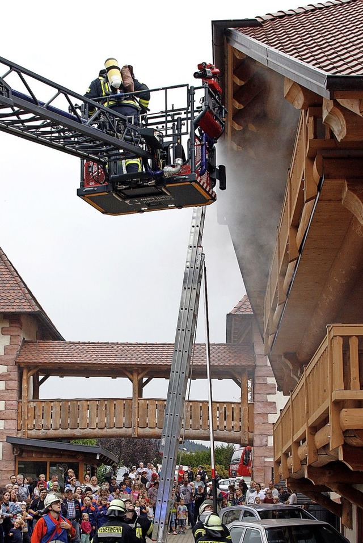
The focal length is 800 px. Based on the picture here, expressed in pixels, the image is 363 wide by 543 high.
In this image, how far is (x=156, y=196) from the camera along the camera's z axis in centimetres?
1388

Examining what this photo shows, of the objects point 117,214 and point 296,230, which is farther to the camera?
point 117,214

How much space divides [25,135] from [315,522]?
24.1 feet

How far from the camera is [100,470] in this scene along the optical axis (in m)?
52.7

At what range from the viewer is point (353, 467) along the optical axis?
8438mm

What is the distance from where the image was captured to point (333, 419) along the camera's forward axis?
8094 millimetres

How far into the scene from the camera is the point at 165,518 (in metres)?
19.8

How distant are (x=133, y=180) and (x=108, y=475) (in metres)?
11.7

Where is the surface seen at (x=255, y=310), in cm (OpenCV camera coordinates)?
(208, 108, 2241)

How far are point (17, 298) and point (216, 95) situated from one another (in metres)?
15.0

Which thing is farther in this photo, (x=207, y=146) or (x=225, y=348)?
(x=225, y=348)

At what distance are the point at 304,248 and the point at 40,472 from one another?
661 inches

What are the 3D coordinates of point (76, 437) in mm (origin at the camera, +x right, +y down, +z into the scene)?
(-3481, 5527, 26516)

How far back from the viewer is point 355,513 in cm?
1590

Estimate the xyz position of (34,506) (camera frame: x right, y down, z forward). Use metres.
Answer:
(-2.78, 4.47, 15.12)

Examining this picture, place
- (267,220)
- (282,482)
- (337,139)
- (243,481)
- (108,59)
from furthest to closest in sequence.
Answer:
(282,482)
(243,481)
(267,220)
(108,59)
(337,139)

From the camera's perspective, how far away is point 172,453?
2119 cm

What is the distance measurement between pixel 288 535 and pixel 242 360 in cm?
1534

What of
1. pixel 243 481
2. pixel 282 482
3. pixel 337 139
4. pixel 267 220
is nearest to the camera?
pixel 337 139

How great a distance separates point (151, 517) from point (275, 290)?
8060mm

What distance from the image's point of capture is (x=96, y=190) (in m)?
13.8

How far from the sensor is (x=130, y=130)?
1339 cm

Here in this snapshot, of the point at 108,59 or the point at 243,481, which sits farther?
the point at 243,481
